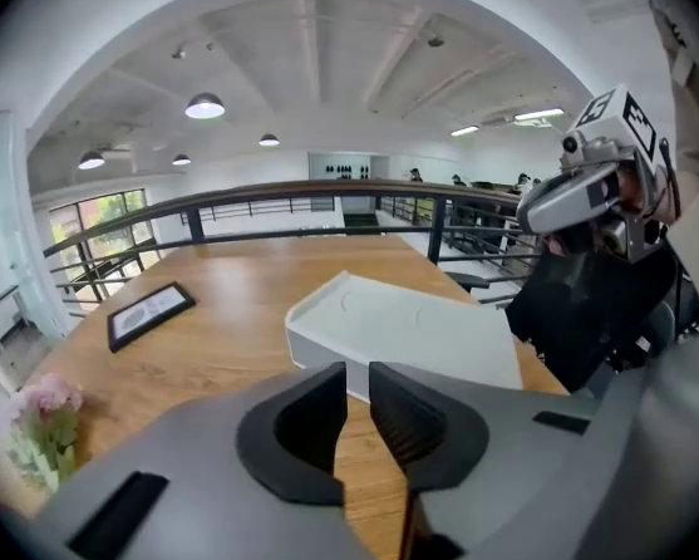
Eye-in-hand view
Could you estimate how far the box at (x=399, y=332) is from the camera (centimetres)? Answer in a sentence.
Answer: The camera is separated from the box at (x=399, y=332) by 19.5 centimetres.
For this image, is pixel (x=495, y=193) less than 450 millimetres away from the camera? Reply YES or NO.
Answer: NO.
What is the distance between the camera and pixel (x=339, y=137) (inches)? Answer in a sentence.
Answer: The camera is separated from pixel (x=339, y=137) by 187.6 inches.
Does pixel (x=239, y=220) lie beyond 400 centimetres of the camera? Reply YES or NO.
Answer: YES.
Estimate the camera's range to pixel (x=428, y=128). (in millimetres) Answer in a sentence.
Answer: In this image, the depth of pixel (x=428, y=128) is roughly 4706 millimetres.
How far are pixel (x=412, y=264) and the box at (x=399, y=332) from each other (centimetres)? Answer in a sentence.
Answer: A straight line from pixel (x=412, y=264) to the box at (x=399, y=332) would be 38.1 centimetres long.
